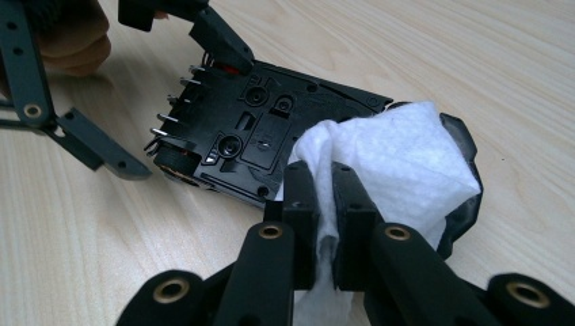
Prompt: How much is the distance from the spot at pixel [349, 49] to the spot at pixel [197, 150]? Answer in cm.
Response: 13.9cm.

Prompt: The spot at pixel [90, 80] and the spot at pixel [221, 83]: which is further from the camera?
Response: The spot at pixel [90, 80].

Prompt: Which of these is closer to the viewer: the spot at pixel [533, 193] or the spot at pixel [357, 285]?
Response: The spot at pixel [357, 285].

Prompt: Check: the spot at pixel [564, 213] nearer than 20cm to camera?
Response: Yes.

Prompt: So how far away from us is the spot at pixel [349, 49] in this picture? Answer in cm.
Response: 21.6cm.

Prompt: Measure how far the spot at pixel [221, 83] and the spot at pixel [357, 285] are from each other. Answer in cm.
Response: 11.9cm.

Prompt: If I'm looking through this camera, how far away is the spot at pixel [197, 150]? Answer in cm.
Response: 14.0cm.

